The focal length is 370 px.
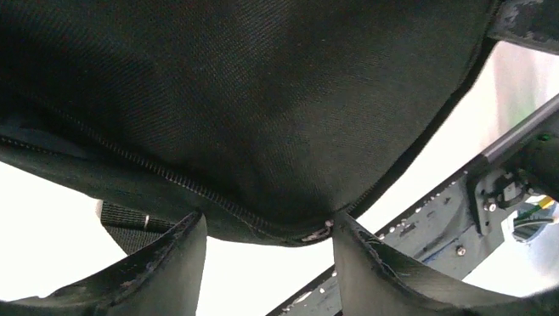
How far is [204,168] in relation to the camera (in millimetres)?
130

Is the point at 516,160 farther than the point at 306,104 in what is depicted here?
Yes

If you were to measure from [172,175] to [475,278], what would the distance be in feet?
1.31

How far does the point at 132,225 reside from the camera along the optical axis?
0.21 meters

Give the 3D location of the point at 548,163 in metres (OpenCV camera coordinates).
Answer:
(0.262, 0.006, 0.357)

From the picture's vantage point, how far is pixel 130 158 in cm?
12.3

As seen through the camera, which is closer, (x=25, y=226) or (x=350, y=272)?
(x=350, y=272)

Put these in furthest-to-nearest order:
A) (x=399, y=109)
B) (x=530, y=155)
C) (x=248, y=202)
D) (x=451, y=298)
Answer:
1. (x=530, y=155)
2. (x=399, y=109)
3. (x=248, y=202)
4. (x=451, y=298)

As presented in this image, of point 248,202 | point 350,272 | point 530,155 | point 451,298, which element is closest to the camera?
point 451,298

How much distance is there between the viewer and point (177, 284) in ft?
0.33

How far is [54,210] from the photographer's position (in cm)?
19.7

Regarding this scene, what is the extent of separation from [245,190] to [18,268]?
15.1cm

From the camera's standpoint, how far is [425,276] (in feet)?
0.27

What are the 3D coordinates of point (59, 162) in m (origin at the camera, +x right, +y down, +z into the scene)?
(-0.071, 0.001, 0.116)

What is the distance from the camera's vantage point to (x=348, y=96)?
5.93 inches

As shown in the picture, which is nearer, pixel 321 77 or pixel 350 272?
pixel 350 272

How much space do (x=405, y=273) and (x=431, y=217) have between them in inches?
11.39

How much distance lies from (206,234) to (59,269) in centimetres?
12.0

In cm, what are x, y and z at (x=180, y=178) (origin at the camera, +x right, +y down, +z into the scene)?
(-3.4, 0.7, 12.6)

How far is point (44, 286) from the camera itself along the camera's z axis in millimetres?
201

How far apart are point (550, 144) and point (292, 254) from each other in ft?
0.94

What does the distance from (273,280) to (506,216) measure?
278 millimetres

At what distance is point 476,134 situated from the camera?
0.36 meters
